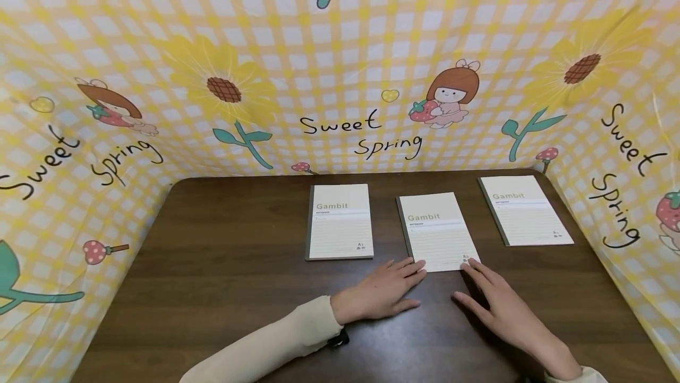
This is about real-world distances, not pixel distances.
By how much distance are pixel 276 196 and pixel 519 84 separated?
0.589 meters

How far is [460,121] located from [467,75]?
0.373ft

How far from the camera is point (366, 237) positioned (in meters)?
0.570

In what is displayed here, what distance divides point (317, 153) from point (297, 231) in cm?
20.7

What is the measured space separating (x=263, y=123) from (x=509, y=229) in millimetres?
592

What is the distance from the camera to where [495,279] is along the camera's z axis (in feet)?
1.548

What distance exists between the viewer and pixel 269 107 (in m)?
0.475

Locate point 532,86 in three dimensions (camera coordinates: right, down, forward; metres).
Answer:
(0.335, -0.215, 0.478)

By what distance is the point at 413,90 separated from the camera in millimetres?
468

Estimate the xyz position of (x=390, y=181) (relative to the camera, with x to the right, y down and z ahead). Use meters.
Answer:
(0.104, -0.031, 0.688)

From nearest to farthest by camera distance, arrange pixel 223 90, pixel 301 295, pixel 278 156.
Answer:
1. pixel 223 90
2. pixel 301 295
3. pixel 278 156

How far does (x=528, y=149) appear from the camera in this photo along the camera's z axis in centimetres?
64.1

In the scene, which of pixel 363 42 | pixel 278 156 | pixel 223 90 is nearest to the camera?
pixel 363 42

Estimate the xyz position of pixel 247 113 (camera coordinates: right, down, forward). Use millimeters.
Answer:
(-203, -169, 507)

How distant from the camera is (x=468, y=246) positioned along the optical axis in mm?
566

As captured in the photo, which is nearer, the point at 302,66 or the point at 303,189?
the point at 302,66

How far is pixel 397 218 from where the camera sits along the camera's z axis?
24.17 inches

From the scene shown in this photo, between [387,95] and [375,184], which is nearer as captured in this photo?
[387,95]

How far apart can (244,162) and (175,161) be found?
0.181 meters

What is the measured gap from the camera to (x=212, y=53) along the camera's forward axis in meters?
0.385

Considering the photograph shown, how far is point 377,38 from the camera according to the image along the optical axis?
1.244 ft

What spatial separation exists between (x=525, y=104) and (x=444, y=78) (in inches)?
7.42

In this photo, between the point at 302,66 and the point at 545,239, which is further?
the point at 545,239
